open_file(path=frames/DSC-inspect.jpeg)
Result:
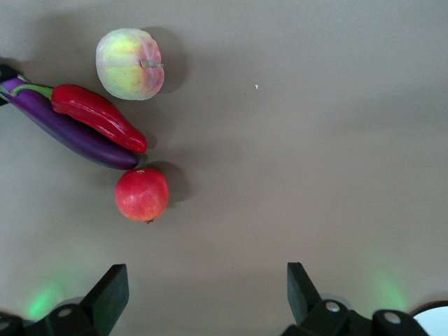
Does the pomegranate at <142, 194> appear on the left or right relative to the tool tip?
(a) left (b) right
a
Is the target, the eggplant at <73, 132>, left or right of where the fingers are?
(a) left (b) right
a
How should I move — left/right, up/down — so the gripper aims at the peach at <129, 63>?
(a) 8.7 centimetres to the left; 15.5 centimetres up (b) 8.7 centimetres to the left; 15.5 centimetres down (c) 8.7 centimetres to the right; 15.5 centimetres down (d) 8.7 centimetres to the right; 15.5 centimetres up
a
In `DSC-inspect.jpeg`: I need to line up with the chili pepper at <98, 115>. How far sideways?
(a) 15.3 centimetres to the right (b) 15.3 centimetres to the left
b
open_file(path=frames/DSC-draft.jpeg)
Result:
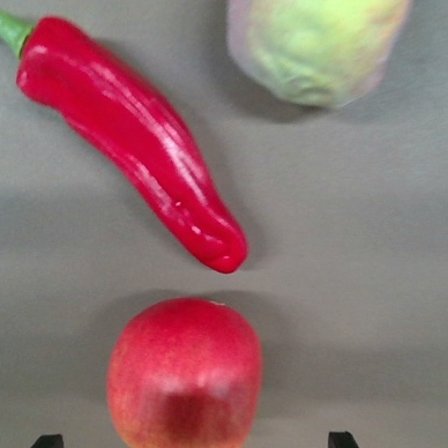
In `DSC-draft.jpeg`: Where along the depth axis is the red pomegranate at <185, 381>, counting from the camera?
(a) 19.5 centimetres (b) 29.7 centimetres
a
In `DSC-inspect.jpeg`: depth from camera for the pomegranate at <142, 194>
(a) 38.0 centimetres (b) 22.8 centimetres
a
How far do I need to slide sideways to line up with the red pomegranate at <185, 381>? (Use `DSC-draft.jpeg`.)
0.7 centimetres to the left
